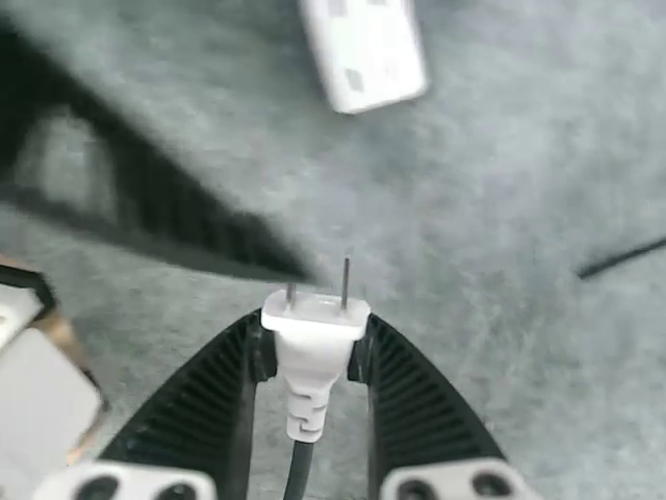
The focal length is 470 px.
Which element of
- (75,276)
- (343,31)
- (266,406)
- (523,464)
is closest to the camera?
(343,31)

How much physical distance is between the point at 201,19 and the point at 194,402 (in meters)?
0.128

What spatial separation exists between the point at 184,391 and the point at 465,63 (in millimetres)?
142

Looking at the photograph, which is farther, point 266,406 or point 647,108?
point 266,406

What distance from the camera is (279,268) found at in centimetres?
19.9

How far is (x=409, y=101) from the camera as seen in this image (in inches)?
6.81

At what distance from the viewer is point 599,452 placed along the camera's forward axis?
257mm

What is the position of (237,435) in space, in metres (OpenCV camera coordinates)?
(-0.020, 0.035, 0.088)

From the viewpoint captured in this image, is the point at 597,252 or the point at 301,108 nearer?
the point at 301,108

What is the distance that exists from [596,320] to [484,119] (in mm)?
112

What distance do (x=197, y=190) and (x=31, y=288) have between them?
0.083 m

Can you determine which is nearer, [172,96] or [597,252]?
[172,96]

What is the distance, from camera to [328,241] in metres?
0.195

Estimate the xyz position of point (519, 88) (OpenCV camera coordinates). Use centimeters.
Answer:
(6.5, -5.9, 17.3)

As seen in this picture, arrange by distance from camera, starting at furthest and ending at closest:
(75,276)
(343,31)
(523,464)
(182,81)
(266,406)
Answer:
(523,464)
(266,406)
(75,276)
(182,81)
(343,31)

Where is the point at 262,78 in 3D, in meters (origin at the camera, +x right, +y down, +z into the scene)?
(-0.029, -0.061, 0.167)

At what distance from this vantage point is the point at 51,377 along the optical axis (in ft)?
0.571

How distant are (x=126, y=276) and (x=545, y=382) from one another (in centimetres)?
20.2

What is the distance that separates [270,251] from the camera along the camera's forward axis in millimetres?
196

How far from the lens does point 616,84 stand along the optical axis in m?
0.174

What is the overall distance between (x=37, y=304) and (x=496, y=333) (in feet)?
0.662

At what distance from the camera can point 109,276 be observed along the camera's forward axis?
196 mm

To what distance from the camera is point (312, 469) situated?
250 millimetres
